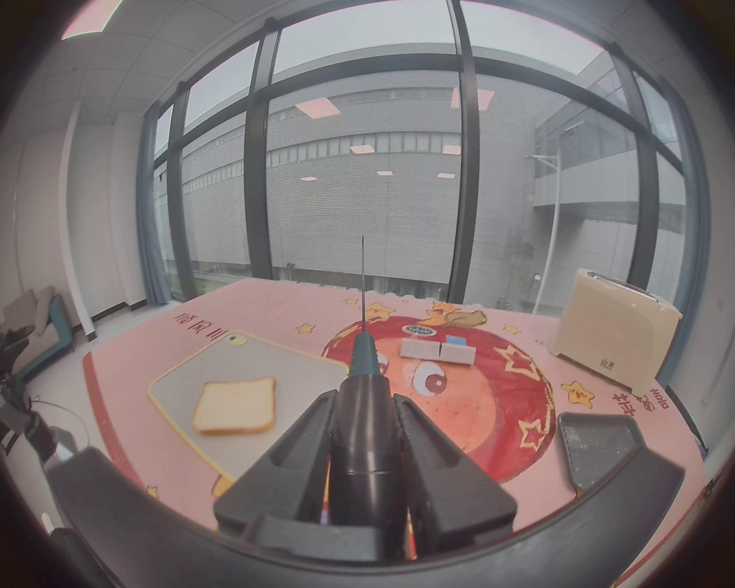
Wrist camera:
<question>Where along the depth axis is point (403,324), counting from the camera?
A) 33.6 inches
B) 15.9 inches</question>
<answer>B</answer>
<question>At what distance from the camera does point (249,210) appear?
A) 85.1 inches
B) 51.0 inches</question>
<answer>B</answer>
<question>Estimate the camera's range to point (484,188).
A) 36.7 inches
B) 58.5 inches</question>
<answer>A</answer>
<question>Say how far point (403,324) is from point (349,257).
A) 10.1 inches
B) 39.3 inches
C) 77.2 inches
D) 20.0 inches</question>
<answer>B</answer>
